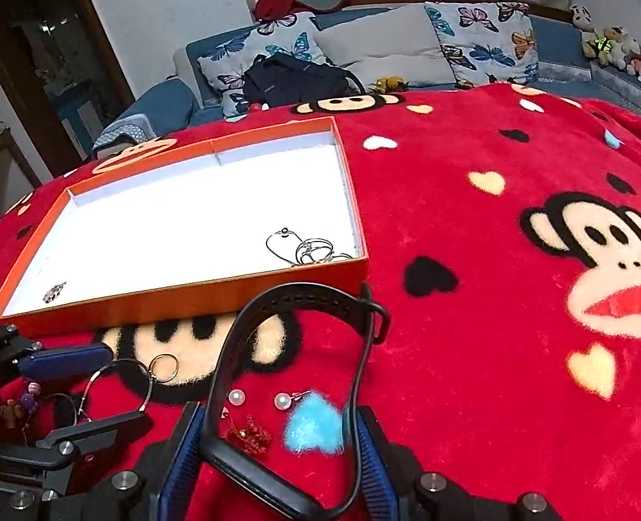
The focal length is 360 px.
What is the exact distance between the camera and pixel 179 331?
0.20 m

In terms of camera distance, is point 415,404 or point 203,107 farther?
point 203,107

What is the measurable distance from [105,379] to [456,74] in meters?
1.76

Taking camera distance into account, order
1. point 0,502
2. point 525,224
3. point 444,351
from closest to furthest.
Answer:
point 0,502
point 444,351
point 525,224

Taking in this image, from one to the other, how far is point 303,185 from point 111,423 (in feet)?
0.72

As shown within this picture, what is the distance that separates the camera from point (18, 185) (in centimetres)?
195.5

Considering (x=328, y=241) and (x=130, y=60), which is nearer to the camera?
(x=328, y=241)

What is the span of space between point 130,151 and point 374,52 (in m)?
1.39

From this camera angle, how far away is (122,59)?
1579 millimetres

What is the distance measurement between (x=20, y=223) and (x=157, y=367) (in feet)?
1.43

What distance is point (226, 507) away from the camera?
0.12m

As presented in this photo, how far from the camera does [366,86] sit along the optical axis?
1.41 metres

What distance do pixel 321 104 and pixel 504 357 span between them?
0.37m

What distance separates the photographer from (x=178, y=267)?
236mm

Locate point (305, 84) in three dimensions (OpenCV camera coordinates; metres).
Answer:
(-0.040, -0.694, 1.287)

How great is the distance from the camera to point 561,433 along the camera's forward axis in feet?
0.39

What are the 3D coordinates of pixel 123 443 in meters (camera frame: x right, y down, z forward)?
(-0.097, 0.089, 0.141)

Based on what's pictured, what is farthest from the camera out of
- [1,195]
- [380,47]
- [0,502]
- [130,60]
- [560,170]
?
[1,195]

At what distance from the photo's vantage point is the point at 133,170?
326 millimetres

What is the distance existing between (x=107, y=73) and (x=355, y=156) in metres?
3.87

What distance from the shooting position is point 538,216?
8.72 inches

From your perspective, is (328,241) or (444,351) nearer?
(444,351)

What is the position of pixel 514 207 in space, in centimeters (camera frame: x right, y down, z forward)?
(14.0, -4.2, 23.1)
